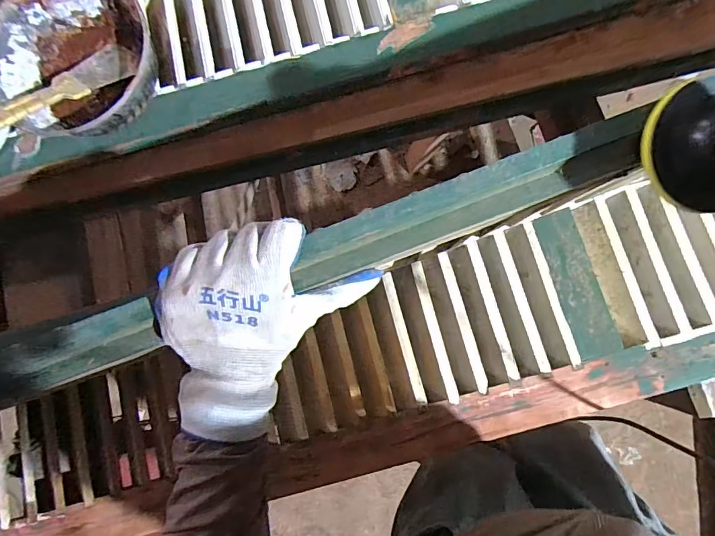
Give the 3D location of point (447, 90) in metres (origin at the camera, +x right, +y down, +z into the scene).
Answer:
(0.130, -0.254, 0.633)

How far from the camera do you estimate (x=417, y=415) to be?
60.3 centimetres

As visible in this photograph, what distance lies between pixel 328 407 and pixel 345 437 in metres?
0.05

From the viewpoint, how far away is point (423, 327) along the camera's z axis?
61.7cm

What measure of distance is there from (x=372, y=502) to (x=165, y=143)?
3.528ft

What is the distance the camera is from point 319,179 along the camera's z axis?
1.43 m

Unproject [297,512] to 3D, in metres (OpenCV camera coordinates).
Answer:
(-0.175, 0.727, 1.347)

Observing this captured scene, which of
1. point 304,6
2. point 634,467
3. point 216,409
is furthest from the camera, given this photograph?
point 634,467

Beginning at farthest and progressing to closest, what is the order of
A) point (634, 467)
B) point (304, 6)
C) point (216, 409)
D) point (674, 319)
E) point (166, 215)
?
point (634, 467) > point (166, 215) > point (304, 6) > point (674, 319) > point (216, 409)

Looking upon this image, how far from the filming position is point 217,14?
64.5 cm

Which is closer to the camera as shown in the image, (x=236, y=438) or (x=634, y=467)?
(x=236, y=438)

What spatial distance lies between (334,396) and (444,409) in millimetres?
152

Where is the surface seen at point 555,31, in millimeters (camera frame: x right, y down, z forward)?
(274, -326, 600)

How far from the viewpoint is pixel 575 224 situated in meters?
0.62

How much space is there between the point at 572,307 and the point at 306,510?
1.03 meters

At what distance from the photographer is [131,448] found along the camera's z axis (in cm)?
70.0

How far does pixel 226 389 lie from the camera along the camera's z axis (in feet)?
1.00

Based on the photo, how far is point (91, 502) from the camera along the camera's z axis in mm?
638

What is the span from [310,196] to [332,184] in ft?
0.26

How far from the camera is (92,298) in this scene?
78.2cm

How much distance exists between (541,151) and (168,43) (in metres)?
0.58

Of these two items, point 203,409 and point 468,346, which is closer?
point 203,409
